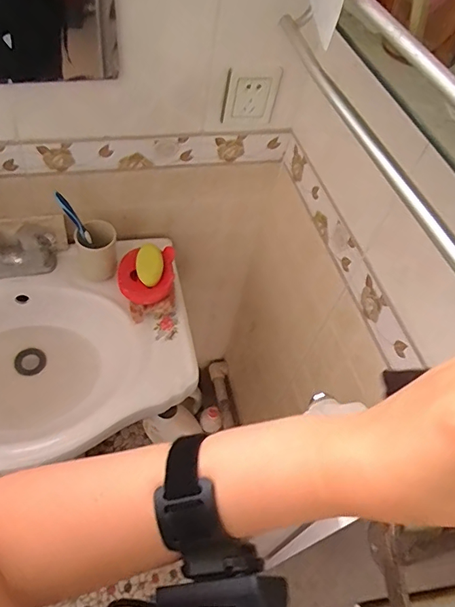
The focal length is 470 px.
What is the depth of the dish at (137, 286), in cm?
84.7
